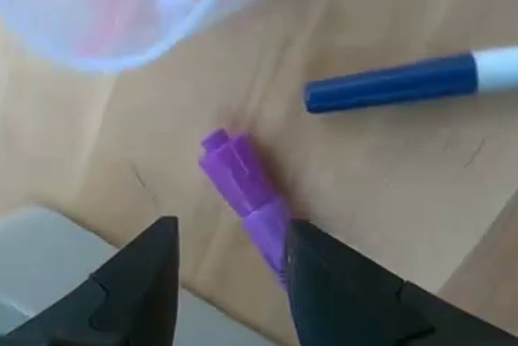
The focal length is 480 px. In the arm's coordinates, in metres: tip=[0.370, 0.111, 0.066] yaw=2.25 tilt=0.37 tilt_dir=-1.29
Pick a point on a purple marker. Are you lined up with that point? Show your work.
Purple marker: at (230, 163)
Where the gripper would land: (283, 185)
Offset right in the picture ≈ -0.016 m
Offset up in the picture ≈ 0.009 m
Picture right, in the arm's axes = (cos(yaw), sin(yaw)) = (cos(2.25), sin(2.25)) = (-0.628, 0.778)
Picture up, in the arm's axes = (-sin(yaw), cos(yaw)) = (-0.778, -0.628)
Move = offset right * picture right + offset up * picture up = -0.016 * (-0.628, 0.778) + 0.009 * (-0.778, -0.628) = (0.003, -0.018) m
New position = tip + move = (0.370, 0.111) + (0.003, -0.018) = (0.373, 0.093) m
Distance to move = sqrt(0.003^2 + (-0.018)^2) = 0.018 m
Lined up (within 0.02 m)? 0.018 < 0.02, so yes
